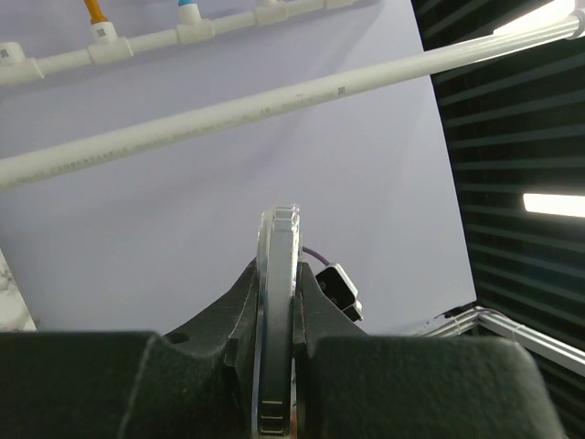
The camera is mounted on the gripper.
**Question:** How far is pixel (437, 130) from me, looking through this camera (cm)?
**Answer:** 83.0

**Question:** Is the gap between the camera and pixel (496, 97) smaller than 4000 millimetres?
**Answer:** Yes.

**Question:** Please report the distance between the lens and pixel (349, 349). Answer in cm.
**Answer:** 3.2

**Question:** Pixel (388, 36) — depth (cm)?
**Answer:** 77.8

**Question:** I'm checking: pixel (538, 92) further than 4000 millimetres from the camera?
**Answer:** No.

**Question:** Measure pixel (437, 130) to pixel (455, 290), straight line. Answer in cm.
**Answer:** 39.6

